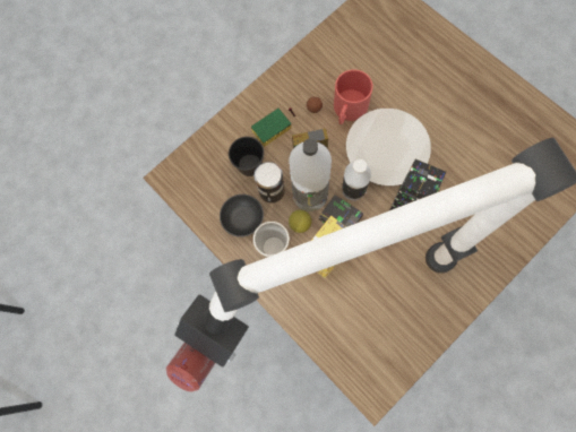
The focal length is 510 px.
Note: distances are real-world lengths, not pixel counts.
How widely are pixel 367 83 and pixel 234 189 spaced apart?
42.8cm

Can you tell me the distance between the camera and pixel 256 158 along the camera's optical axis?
1.32m

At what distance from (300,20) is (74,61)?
108.2 cm

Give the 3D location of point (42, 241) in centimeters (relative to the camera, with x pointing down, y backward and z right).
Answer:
(10.8, -216.1, -104.1)

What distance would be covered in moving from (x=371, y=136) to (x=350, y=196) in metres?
0.18

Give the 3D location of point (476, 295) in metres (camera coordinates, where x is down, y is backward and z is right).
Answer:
(0.186, -1.214, 0.440)

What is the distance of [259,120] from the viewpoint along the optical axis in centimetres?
132.5

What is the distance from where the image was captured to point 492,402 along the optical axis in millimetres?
1925

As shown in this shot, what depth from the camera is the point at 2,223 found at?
2.19 metres

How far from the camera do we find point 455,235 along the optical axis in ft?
3.36

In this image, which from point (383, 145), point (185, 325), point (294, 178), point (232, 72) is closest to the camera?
point (185, 325)

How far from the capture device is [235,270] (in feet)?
2.32

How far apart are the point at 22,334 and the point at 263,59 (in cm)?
156.0

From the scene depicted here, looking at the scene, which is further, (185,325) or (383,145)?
(383,145)

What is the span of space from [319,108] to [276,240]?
361 mm

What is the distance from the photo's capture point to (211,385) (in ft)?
6.50

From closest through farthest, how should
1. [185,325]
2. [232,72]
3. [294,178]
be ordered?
[185,325], [294,178], [232,72]

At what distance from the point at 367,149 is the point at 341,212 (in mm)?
187

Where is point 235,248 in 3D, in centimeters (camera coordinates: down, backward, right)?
(7.9, -126.8, -12.8)

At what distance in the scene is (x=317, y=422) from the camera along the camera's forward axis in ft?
6.33

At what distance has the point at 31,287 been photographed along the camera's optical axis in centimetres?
211.0

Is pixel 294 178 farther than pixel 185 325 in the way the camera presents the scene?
Yes
